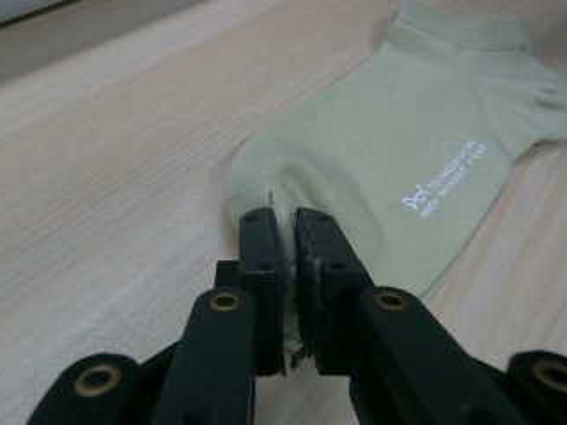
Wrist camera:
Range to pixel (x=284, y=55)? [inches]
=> Estimated at 7.0 inches.
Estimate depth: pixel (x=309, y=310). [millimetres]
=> Somewhere near 82 millimetres.
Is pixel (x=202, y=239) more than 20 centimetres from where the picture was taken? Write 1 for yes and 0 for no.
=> 0
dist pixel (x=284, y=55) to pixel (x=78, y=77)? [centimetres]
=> Around 8.9 centimetres, point to point.
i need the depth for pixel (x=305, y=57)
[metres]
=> Maybe 0.180 metres.
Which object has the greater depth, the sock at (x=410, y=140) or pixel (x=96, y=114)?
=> Probably the sock at (x=410, y=140).
